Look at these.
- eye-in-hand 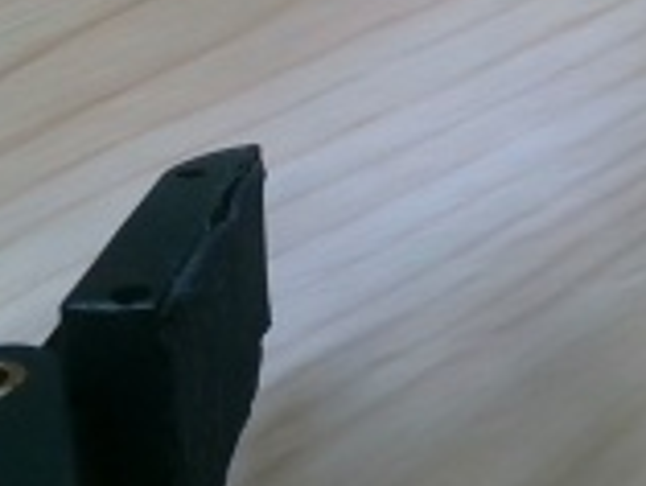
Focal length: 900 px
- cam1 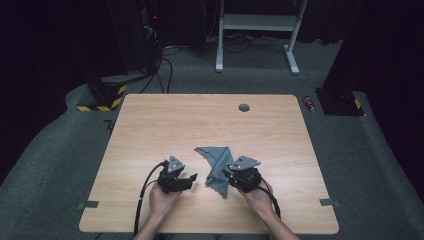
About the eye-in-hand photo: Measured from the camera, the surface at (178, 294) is 0.074 m away.
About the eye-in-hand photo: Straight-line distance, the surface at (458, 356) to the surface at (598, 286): 0.023 m.
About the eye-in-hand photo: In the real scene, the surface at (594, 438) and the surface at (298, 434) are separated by 0.039 m, point to point.
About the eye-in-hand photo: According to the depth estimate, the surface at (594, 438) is 0.117 m from the camera.
